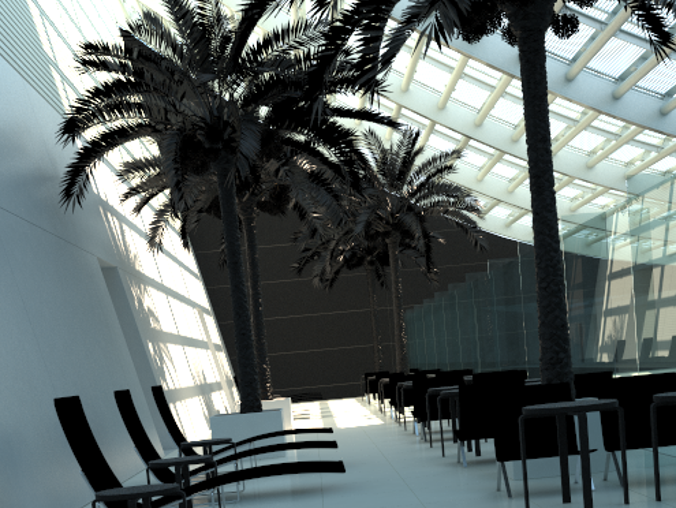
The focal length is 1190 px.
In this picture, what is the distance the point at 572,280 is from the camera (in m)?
13.8

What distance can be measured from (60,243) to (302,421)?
11.7 metres

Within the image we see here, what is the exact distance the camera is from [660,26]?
13222 millimetres

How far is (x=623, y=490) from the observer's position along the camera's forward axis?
9296mm

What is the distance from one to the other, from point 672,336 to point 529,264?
5.80m

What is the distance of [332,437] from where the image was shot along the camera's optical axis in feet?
64.8

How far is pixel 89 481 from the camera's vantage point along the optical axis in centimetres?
846

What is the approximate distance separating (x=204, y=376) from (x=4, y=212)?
55.7 feet

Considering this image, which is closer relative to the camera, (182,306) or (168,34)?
(168,34)

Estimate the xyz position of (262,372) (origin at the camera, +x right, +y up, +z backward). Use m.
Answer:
(-1.43, -2.23, -22.75)

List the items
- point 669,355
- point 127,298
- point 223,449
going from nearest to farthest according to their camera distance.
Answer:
1. point 669,355
2. point 223,449
3. point 127,298

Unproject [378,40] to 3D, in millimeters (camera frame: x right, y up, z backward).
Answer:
(351, 1757, -10695)

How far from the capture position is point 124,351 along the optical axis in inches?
726

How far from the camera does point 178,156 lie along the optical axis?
1555 cm

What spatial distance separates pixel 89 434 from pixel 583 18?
13.8 m

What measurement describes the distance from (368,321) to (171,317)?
15496 millimetres

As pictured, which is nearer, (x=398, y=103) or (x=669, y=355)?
(x=669, y=355)

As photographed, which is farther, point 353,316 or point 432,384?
point 353,316

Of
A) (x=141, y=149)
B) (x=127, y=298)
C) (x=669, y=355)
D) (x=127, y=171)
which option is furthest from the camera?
(x=141, y=149)

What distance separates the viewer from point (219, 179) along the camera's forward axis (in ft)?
56.7

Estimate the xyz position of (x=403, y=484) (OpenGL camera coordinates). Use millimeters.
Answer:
(632, -2198, -11350)

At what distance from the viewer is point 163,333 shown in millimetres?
24348

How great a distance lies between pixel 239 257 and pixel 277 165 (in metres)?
4.71
